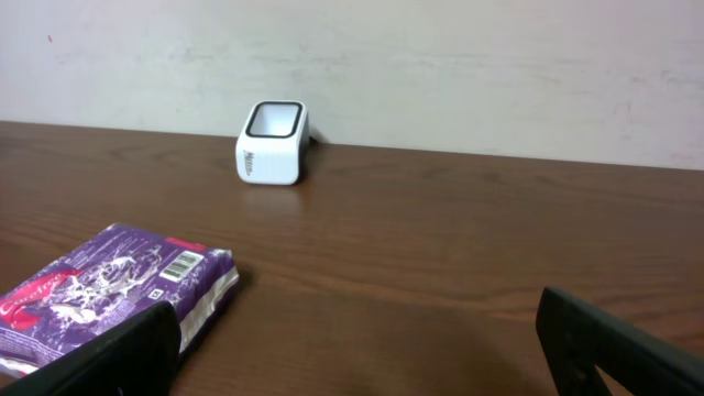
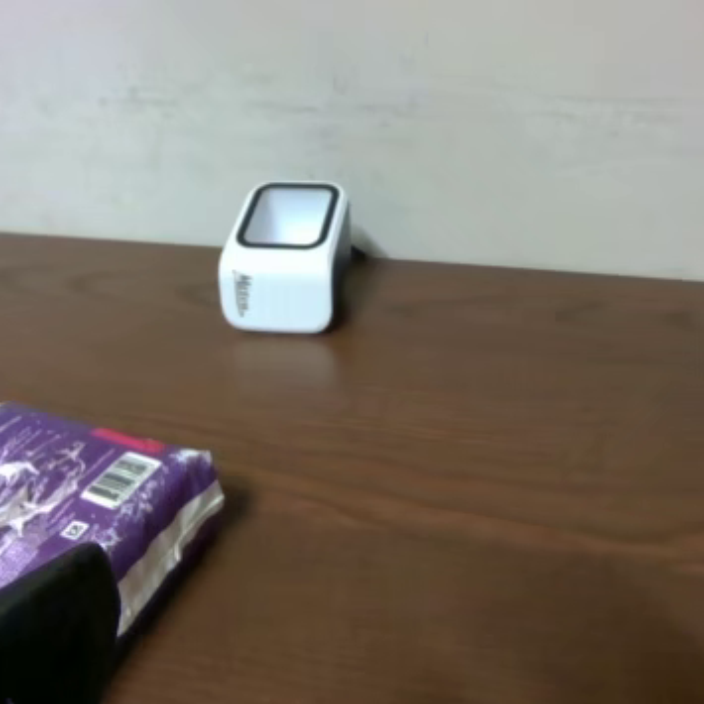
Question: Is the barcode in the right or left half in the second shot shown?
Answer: Left

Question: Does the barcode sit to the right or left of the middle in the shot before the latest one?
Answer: Left

